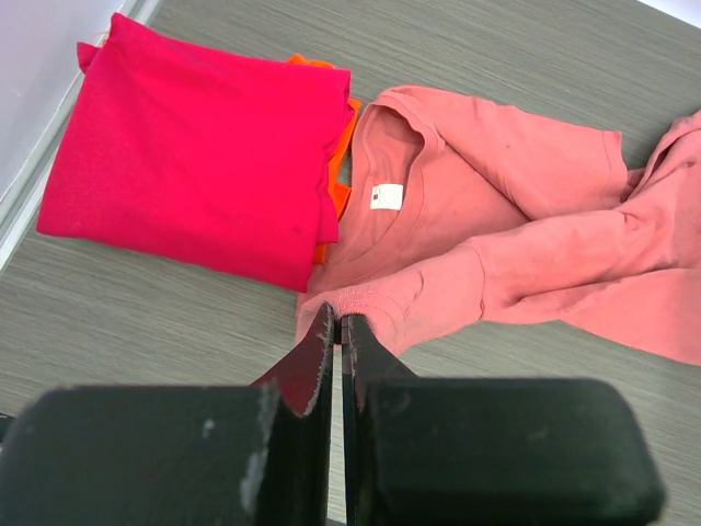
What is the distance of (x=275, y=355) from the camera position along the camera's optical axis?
0.381 meters

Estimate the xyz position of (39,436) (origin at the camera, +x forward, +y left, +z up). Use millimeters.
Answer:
(31, 23, -13)

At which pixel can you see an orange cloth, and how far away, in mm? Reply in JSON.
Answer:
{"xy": [340, 192], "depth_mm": 417}

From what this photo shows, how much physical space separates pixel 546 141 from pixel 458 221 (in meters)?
0.149

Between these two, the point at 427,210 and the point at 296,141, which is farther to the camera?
the point at 427,210

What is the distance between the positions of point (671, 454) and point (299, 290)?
399 mm

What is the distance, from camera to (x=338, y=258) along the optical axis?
402 millimetres

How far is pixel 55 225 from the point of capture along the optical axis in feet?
1.069

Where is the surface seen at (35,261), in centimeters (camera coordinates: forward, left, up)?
(36.7, 27.3, 0.4)

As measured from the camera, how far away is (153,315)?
37.2cm

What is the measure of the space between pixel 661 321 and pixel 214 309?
17.25 inches

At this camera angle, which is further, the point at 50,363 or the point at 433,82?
the point at 433,82

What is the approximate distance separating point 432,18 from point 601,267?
33.7cm

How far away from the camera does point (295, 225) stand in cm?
35.0

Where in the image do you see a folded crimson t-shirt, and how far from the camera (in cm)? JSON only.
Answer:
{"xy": [197, 143], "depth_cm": 35.7}

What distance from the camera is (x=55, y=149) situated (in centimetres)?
41.3

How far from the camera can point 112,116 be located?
0.336 m

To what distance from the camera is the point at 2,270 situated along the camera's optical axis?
0.362 meters

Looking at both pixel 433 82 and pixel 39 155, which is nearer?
pixel 39 155
